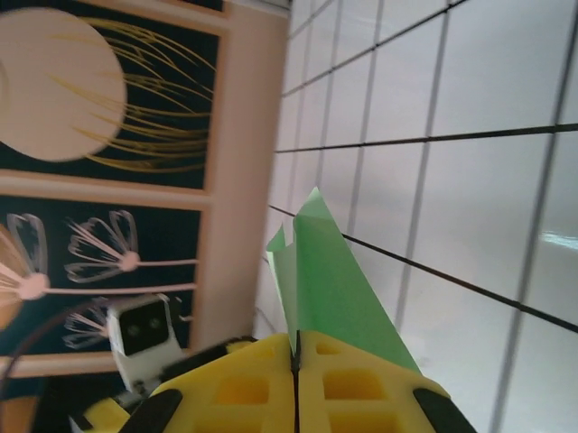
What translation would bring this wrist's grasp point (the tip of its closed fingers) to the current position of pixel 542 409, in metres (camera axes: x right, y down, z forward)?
(0.132, 0.065, 0.094)

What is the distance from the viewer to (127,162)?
2.242 ft

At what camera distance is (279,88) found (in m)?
0.67

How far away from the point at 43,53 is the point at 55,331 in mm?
512

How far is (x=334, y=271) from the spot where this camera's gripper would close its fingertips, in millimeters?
47

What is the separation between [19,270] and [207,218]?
1.156ft

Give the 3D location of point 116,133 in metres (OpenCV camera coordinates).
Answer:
(-0.326, -0.165, 0.670)

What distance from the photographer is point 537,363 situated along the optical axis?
191 millimetres

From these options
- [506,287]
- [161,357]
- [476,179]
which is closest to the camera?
[506,287]

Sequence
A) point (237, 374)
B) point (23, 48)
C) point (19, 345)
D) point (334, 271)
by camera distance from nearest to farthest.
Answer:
point (237, 374) → point (334, 271) → point (23, 48) → point (19, 345)

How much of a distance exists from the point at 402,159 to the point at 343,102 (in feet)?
0.48

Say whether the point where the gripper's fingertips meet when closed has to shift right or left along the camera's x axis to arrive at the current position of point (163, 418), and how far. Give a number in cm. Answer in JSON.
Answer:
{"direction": "left", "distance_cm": 2.2}

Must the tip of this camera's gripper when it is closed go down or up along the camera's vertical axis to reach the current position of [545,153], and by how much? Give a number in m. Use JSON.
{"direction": "up", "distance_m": 0.071}

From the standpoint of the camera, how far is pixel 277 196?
0.64 m

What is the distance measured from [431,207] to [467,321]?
87 mm

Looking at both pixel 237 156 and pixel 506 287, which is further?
pixel 237 156

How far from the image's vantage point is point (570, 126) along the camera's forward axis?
0.603 ft

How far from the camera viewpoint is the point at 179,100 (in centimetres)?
69.6

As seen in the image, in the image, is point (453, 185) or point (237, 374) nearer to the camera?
point (237, 374)

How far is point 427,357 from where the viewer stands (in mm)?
266

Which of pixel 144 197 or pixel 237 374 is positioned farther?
pixel 144 197

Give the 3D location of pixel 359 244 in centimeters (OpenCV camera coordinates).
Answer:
(7.4, 2.4, 37.0)

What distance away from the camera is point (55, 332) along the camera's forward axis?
685mm

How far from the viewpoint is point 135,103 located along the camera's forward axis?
672 millimetres

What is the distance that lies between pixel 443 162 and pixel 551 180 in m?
0.08

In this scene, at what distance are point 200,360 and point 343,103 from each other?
0.32m

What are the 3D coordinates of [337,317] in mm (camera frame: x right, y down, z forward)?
(17, 34, 125)
